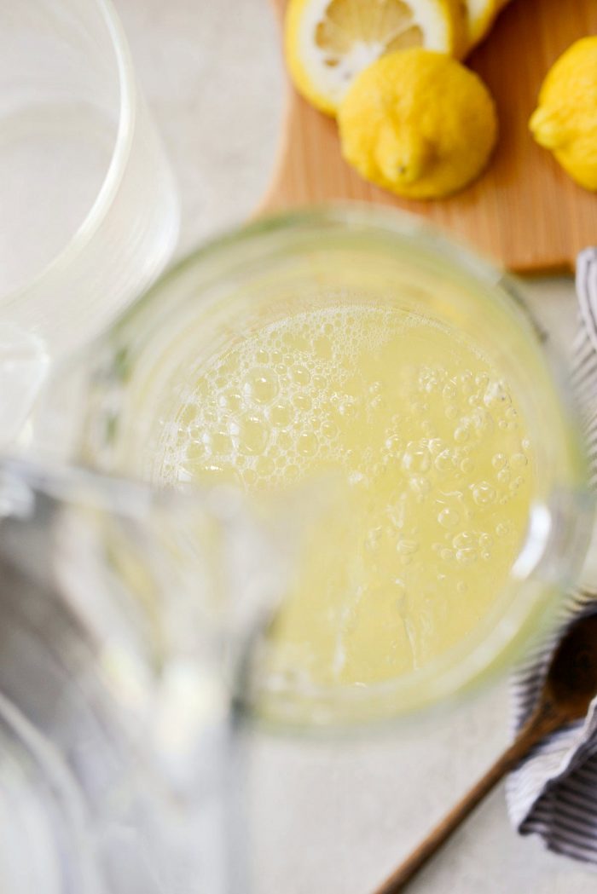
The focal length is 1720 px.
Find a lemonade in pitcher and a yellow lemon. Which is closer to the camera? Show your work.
Lemonade in pitcher: pixel (371, 427), depth ≈ 49.7 cm
Yellow lemon: pixel (417, 124), depth ≈ 58.4 cm
Comparison: 49.7 < 58.4
Answer: lemonade in pitcher
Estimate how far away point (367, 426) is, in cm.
49.7
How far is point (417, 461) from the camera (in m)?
0.489
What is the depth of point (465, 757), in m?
0.617
